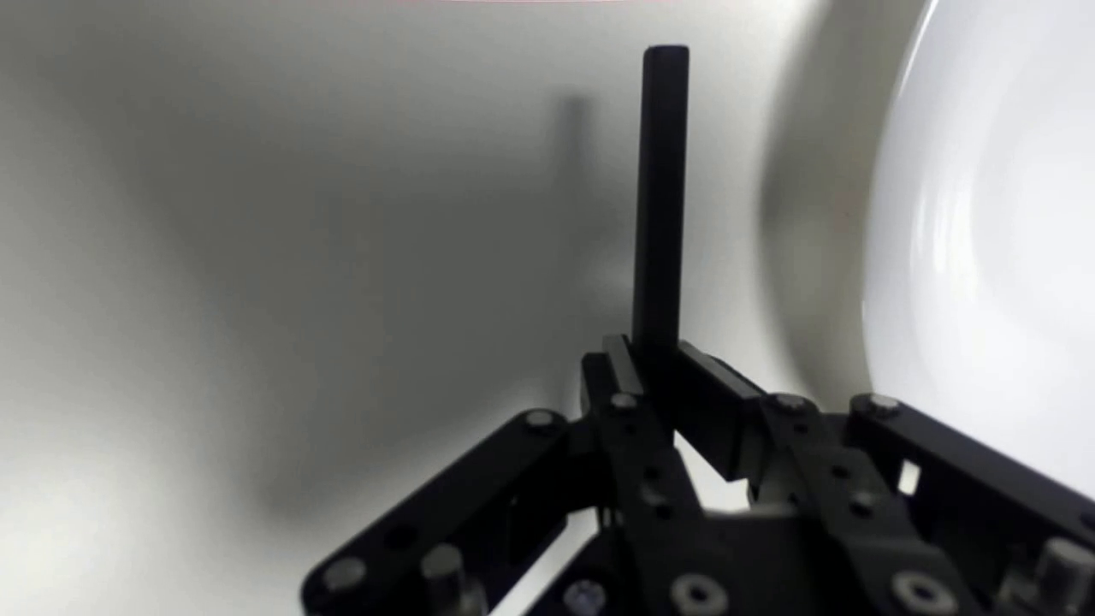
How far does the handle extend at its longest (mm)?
74 mm.
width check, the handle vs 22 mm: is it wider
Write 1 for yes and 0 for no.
0
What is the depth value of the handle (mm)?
143 mm.
